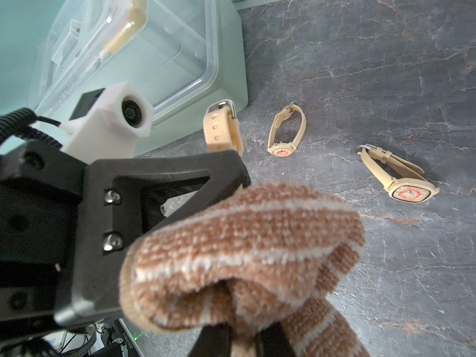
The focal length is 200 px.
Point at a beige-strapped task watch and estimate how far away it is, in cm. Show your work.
Pixel: (411, 189)
Opposite edges: (382, 183), (407, 161)
Span in pixels = √((407 − 382)² + (183 − 161)²) = 33 px
Real span ≈ 3.6 cm
Depth = focal length × real span / span in pixels = 200 × 3.6 / 33 = 21.8 cm
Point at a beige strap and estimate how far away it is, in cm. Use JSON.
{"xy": [284, 114], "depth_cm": 30.8}
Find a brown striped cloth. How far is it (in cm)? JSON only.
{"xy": [246, 265], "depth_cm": 5.9}
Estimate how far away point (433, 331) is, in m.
0.198
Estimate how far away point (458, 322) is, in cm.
19.0
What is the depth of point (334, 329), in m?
0.077
